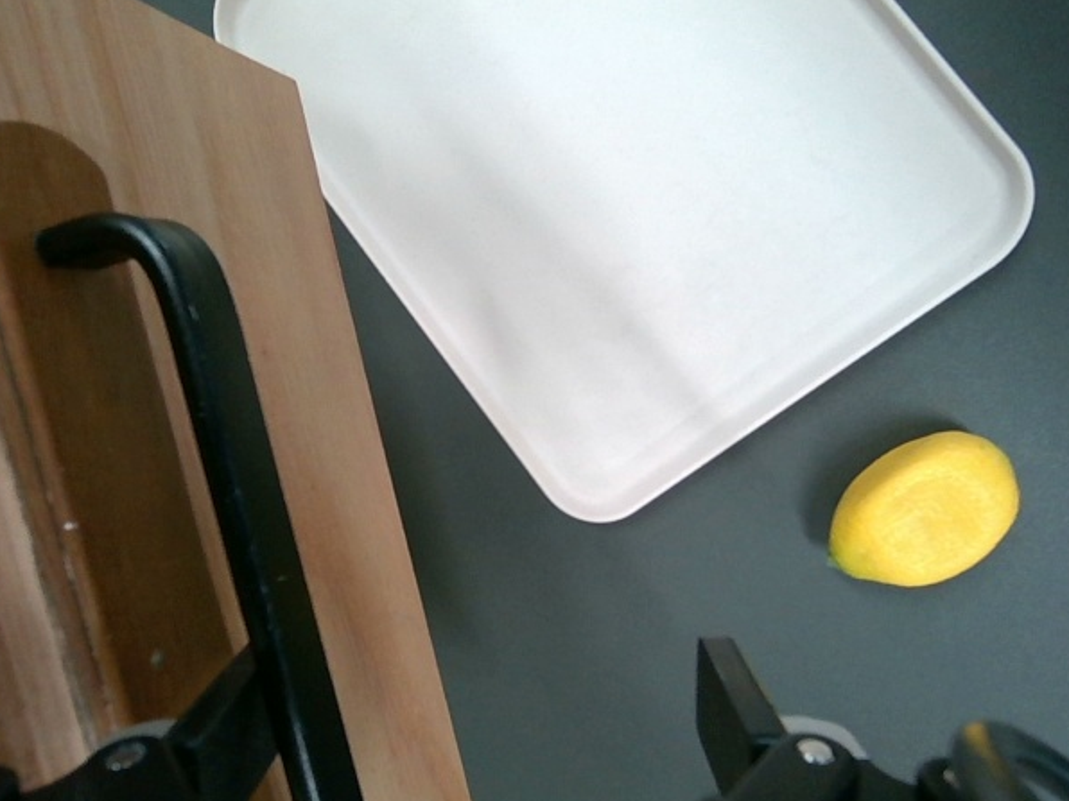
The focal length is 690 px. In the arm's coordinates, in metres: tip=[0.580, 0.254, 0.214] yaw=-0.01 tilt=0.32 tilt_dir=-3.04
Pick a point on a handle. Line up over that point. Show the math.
Handle: at (235, 502)
Going straight down, the gripper lands at: (650, 442)
Error right in the image ≈ -0.028 m
Error up in the image ≈ 0.045 m, after correcting for the viewing angle (in raw pixels, the point is below the landing spot)
Image right, in the arm's axes = (cos(yaw), sin(yaw)) = (cos(-0.01), sin(-0.01)) = (1.000, -0.010)
Image up, in the arm's axes = (-sin(yaw), cos(yaw)) = (0.010, 1.000)
Move = error right * image right + error up * image up = -0.028 * (1.000, -0.010) + 0.045 * (0.010, 1.000) = (-0.028, 0.045) m
Goal = tip + move = (0.580, 0.254) + (-0.028, 0.045) = (0.552, 0.299) m
Length of the move = sqrt((-0.028)^2 + 0.045^2) = 0.053 m
Already lined up (within 0.02 m)? 0.053 >= 0.02, so no
